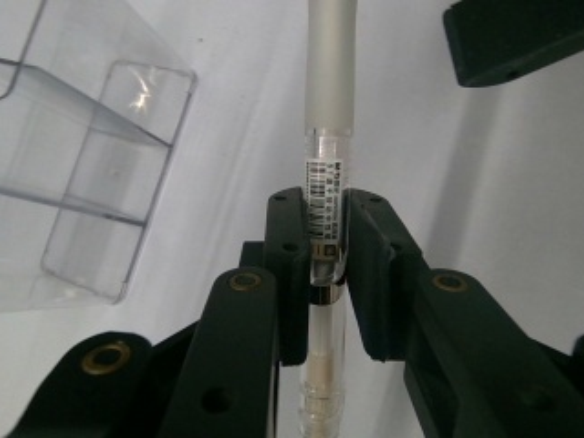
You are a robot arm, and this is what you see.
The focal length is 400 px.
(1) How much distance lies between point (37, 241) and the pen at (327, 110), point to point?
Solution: 0.119 metres
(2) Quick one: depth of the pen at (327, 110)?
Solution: 0.091 metres
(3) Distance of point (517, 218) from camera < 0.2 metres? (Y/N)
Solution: Y
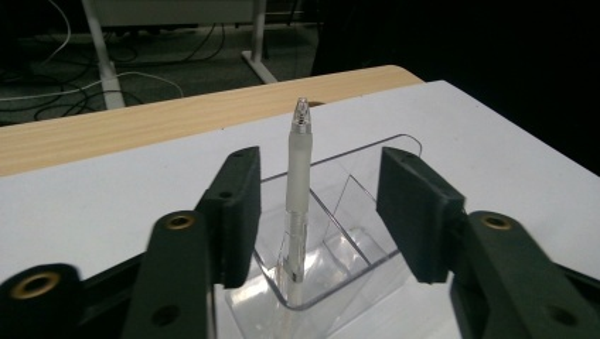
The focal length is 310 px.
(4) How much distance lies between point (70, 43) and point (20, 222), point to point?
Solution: 1.810 metres
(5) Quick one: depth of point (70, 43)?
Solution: 1.570 metres
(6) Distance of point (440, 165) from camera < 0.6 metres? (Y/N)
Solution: Y
